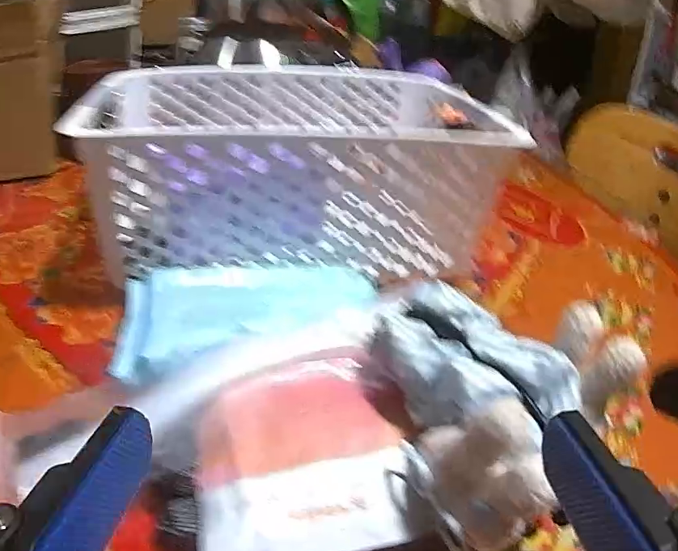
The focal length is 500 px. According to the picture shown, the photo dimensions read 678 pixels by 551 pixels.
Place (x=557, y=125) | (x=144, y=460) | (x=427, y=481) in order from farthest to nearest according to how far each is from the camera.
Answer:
(x=557, y=125) → (x=427, y=481) → (x=144, y=460)

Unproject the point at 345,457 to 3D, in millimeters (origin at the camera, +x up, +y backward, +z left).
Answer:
(-72, -187, -3)

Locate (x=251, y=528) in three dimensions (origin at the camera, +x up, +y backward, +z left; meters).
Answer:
(-0.094, -0.165, 0.033)

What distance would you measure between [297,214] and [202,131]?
76 mm

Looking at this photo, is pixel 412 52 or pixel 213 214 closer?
pixel 213 214

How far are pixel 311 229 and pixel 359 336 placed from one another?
0.082 meters

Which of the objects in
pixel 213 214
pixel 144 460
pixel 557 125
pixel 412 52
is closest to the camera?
pixel 144 460

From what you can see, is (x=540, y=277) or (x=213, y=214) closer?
(x=213, y=214)

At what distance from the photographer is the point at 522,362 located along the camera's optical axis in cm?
18.5

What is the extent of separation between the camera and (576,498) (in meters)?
0.089

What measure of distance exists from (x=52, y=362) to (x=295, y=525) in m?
0.185

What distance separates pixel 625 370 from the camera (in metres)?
0.172

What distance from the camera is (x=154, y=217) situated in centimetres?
27.8

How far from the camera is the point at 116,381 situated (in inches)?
9.24

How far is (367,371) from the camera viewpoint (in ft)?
0.755

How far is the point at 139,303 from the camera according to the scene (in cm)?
27.8

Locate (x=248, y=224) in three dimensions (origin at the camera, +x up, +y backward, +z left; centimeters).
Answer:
(3.0, -29.3, 5.4)

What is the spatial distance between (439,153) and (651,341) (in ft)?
0.746

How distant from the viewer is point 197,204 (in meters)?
0.278

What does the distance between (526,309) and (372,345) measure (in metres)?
0.178

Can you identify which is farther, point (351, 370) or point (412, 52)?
point (412, 52)

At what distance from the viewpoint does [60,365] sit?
26.0 centimetres

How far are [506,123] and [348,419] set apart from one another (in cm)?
24.4
